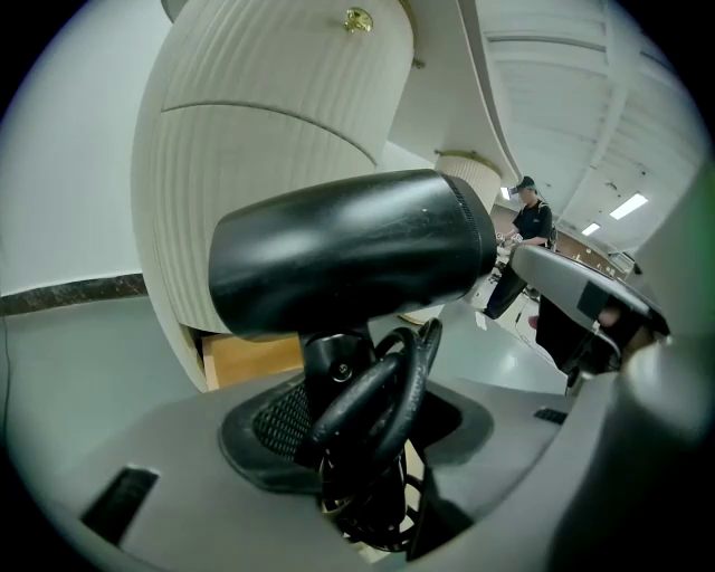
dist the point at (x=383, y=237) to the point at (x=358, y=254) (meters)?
0.012 m
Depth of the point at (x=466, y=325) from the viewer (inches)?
34.3 in
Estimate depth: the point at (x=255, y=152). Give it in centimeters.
9.4 cm
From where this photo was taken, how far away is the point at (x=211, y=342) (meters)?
0.212 m
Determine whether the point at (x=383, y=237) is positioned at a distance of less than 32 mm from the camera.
no
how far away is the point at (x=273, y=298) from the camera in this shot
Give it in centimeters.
6.9 cm
